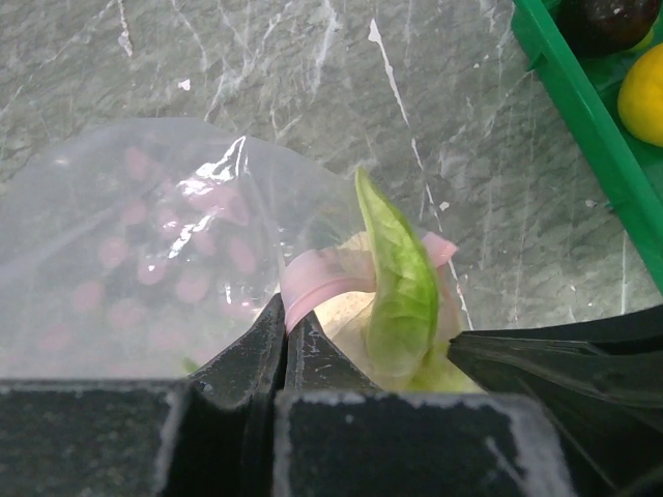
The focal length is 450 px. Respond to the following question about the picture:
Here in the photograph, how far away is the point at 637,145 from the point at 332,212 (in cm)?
24.6

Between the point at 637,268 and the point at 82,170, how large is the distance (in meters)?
0.487

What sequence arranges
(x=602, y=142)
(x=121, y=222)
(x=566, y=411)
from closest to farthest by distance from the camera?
1. (x=566, y=411)
2. (x=602, y=142)
3. (x=121, y=222)

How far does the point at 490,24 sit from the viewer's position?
0.382 m

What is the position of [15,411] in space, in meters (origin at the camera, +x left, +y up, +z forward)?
(0.024, -0.012, 0.032)

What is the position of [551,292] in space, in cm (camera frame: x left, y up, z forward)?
(-17.4, -3.5, 36.1)

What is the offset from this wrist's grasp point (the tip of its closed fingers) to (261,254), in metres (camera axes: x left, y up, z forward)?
(0.048, 0.014, 0.237)

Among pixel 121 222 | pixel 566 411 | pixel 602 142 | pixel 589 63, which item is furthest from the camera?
pixel 121 222

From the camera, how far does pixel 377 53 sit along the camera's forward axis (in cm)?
39.1

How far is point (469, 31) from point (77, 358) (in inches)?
17.80

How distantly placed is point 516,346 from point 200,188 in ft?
0.993

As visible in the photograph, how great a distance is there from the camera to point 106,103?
41.7 cm

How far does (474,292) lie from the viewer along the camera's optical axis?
367 mm

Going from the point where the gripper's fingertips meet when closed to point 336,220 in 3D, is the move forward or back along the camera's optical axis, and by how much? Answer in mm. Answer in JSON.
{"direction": "forward", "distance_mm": 233}

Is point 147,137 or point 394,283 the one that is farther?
point 147,137

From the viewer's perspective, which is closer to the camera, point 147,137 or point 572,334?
point 572,334

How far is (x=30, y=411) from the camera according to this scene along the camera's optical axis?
32 millimetres

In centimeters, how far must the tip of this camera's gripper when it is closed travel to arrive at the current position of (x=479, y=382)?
10.1

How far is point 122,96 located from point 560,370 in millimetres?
423

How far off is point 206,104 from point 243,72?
44 millimetres

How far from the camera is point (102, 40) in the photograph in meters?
0.423

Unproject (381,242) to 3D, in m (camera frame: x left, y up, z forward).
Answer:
(-0.020, 0.002, 0.180)

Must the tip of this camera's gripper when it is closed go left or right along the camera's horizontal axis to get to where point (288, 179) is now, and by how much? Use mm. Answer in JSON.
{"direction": "left", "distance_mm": 25}

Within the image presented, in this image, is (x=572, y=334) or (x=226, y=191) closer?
(x=572, y=334)

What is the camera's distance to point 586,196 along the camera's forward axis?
36.3cm

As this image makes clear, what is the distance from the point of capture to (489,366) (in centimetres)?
18.7

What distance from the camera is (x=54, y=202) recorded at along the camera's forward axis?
415 mm
